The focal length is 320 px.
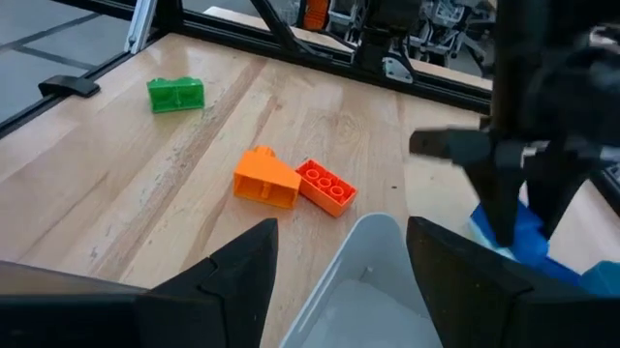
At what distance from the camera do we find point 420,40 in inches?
79.27

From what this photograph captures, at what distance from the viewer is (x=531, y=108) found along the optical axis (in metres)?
0.21

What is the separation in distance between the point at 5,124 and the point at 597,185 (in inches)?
29.80

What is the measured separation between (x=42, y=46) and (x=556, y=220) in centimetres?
264.8

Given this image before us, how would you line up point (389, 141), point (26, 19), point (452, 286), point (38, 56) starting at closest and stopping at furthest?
1. point (452, 286)
2. point (389, 141)
3. point (38, 56)
4. point (26, 19)

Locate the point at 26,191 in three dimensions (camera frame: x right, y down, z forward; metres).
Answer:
(-0.249, 0.014, 0.271)

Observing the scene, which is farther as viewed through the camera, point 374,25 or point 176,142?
point 374,25

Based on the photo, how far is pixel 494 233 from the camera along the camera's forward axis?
0.26m

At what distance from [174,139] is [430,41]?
2.08 m

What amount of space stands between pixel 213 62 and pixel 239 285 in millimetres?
511

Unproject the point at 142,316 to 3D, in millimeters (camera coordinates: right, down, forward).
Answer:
(-19, 16, 36)

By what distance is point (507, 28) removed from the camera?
0.715 feet

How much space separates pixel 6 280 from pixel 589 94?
0.33m

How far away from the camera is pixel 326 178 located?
33.3 centimetres

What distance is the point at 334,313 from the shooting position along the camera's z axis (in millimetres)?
244

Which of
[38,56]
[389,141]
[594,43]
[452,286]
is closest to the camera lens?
[452,286]

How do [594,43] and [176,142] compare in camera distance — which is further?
[176,142]

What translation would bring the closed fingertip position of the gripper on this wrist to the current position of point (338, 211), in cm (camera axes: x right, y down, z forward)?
(1.6, 1.7, 20.0)

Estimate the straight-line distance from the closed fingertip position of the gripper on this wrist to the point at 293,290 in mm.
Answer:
165

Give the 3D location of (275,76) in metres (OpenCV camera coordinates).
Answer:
(-0.059, -0.162, 0.514)

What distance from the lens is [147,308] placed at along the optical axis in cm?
3.7

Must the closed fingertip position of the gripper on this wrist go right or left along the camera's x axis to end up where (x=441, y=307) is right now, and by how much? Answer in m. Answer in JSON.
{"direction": "right", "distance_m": 0.024}

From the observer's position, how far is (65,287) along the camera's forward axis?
0.489ft

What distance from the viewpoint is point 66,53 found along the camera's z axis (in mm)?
1925

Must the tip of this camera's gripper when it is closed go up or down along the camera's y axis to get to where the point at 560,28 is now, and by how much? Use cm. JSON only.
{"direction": "up", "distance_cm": 11.3}

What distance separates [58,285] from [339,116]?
0.38m

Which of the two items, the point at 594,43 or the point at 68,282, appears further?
the point at 594,43
